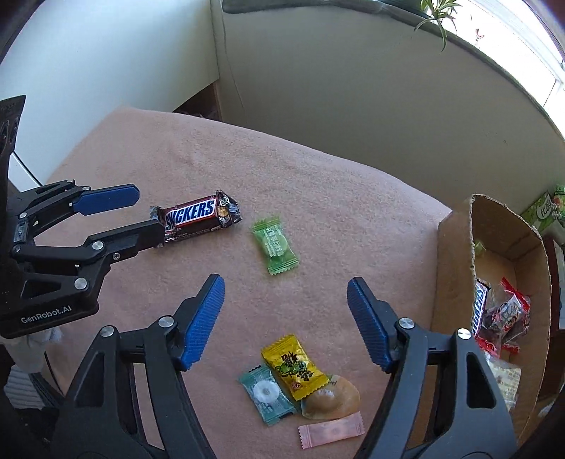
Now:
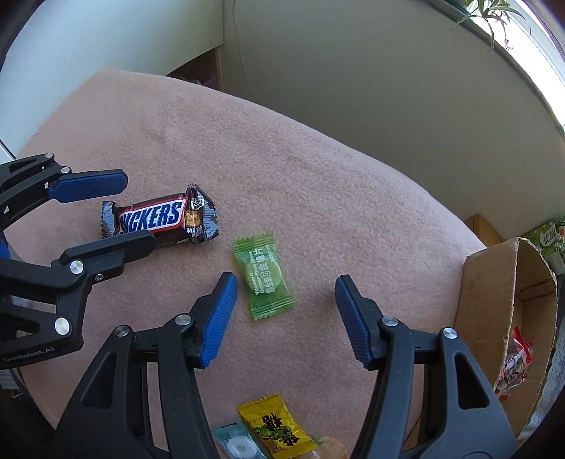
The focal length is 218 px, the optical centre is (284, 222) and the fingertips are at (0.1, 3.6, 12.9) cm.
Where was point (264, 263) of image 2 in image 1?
[274, 236]
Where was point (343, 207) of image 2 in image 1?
[327, 196]
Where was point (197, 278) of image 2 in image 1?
[227, 252]
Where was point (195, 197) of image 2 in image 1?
[222, 197]
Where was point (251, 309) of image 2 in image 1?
[268, 268]
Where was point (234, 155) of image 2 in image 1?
[246, 169]
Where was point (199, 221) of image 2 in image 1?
[226, 213]
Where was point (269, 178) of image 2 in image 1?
[272, 182]
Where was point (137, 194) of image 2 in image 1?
[176, 201]
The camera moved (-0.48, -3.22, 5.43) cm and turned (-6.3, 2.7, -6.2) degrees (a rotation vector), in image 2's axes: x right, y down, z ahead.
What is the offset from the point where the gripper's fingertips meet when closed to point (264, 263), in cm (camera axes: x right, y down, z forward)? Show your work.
In image 1: (274, 236)
Lens distortion: small
Corrected for the turn = (274, 236) rotated by (6.3, -2.7, 6.2) degrees = (264, 210)
Parallax in y = 210 - 263 = -53 px
Pixels from centre = 210 - 222 = -12 px
Depth = (focal length × move down - pixels from centre × move ahead) / parallax = (218 × (-3.22) - (-12) × 5.43) / (-53) = (-701.96 - (-65.16)) / (-53) = -636.8 / (-53) = 12.0 cm
Right of the camera = (x - centre x) × depth / focal length = (264 - 284) × 12.0 / 218 = -1.1 cm
Down from the camera = (y - centre y) × depth / focal length = (263 - 222) × 12.0 / 218 = 2.3 cm
From the fingertips = (right, down, depth) - fingertips = (-1.1, 2.3, 12.0) - (0.1, 3.6, 12.9) = (-1.2, -1.3, -0.9) cm
Would the fingertips close on that exact spot? maybe
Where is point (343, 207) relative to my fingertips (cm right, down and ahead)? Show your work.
In image 1: (327, 196)
Lens distortion: small
Corrected for the turn = (327, 196) rotated by (6.3, -2.7, 6.2) degrees = (321, 176)
Parallax in y = 176 - 207 = -31 px
Pixels from centre = 176 - 222 = -46 px
Depth = (focal length × move down - pixels from centre × move ahead) / parallax = (218 × (-3.22) - (-46) × 5.43) / (-31) = (-701.96 - (-249.78)) / (-31) = -452.18 / (-31) = 14.6 cm
Right of the camera = (x - centre x) × depth / focal length = (343 - 284) × 14.6 / 218 = 4.0 cm
Down from the camera = (y - centre y) × depth / focal length = (207 - 222) × 14.6 / 218 = -1.0 cm
From the fingertips = (right, down, depth) - fingertips = (4.0, -1.0, 14.6) - (0.1, 3.6, 12.9) = (3.9, -4.6, 1.7) cm
Would the fingertips close on that exact spot? no
